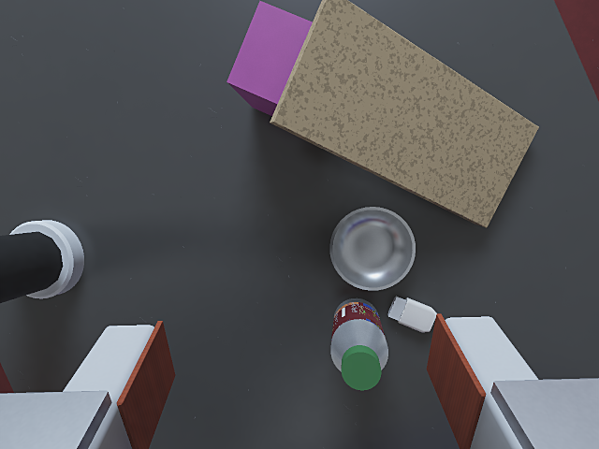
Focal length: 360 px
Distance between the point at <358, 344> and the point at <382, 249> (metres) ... 0.12
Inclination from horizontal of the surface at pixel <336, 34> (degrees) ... 23
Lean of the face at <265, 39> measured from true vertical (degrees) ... 90
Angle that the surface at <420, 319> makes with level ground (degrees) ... 0
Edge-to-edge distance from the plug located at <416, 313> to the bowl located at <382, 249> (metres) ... 0.02
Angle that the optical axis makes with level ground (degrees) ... 82
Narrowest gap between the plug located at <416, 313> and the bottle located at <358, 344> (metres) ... 0.01
